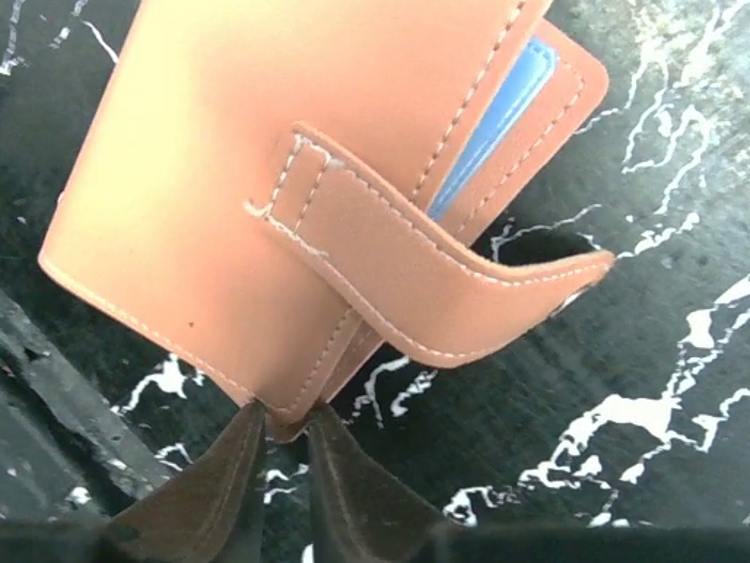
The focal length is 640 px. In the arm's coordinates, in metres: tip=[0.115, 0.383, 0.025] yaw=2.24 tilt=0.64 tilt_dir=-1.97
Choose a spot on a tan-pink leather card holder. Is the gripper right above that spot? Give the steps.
Tan-pink leather card holder: at (247, 234)
Spot straight below the gripper: (298, 398)
Gap right in the image: about -0.003 m
Gap up in the image: about 0.044 m
Image right, in the arm's axes = (cos(yaw), sin(yaw)) = (cos(2.24), sin(2.24)) = (-0.620, 0.784)
Image up, in the arm's axes = (-sin(yaw), cos(yaw)) = (-0.784, -0.620)
Move = gap right * image right + gap up * image up = -0.003 * (-0.620, 0.784) + 0.044 * (-0.784, -0.620) = (-0.033, -0.030) m
Target = tip + move = (0.115, 0.383) + (-0.033, -0.030) = (0.082, 0.353) m
Length of the move = sqrt((-0.033)^2 + (-0.030)^2) = 0.045 m
Lined up (within 0.02 m)? 0.045 >= 0.02, so no
